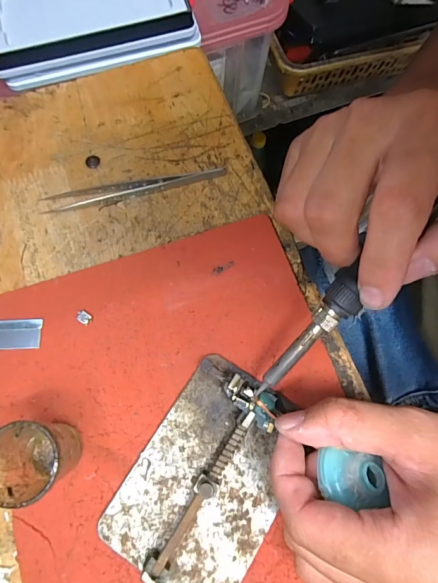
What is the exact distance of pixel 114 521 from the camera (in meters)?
0.196

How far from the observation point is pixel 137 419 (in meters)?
0.216

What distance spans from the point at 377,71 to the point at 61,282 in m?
0.510

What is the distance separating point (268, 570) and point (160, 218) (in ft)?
0.738

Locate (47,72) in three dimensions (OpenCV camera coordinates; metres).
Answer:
(-0.150, -0.192, 0.310)

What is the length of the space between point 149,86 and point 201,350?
21.9cm

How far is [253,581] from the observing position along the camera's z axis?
194mm

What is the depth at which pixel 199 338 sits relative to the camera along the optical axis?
23.1cm

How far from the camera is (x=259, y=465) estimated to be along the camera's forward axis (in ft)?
0.680

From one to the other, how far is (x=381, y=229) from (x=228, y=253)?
0.115 metres

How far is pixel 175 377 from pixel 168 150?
0.562ft

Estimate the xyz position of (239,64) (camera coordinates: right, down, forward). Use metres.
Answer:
(0.022, -0.254, 0.403)

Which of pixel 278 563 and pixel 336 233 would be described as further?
pixel 278 563

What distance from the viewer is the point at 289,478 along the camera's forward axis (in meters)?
0.169

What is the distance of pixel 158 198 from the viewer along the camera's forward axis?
0.264 m

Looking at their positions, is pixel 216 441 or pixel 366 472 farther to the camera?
pixel 216 441

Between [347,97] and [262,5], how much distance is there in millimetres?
210

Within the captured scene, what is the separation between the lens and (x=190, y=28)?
0.313 meters

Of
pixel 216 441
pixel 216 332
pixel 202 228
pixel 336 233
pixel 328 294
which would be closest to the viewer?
pixel 336 233

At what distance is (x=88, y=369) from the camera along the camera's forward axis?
222 mm

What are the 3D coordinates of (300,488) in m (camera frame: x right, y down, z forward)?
(0.037, 0.090, 0.165)

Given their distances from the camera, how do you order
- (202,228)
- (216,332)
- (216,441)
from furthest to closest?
1. (202,228)
2. (216,332)
3. (216,441)

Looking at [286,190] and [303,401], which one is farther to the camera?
[303,401]
